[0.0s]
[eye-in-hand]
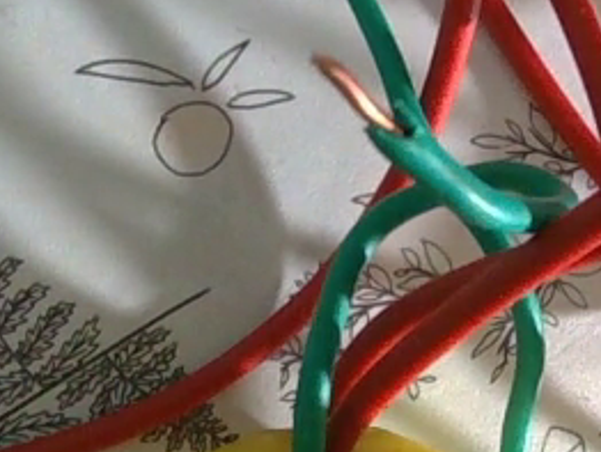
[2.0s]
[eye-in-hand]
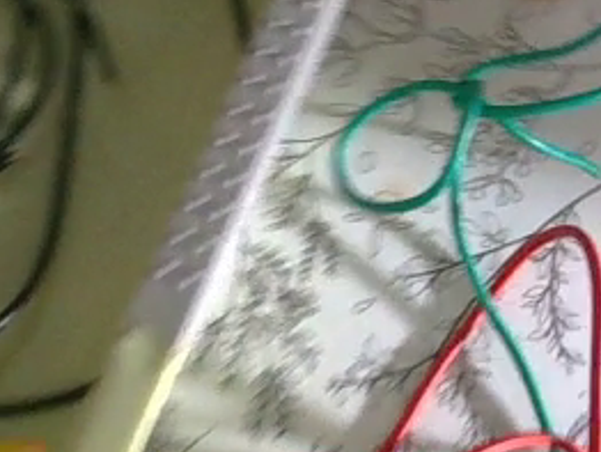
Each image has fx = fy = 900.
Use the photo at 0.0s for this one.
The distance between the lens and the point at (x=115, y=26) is 9.3 centimetres.
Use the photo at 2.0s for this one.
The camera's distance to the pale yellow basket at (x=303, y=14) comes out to 16.6 centimetres.
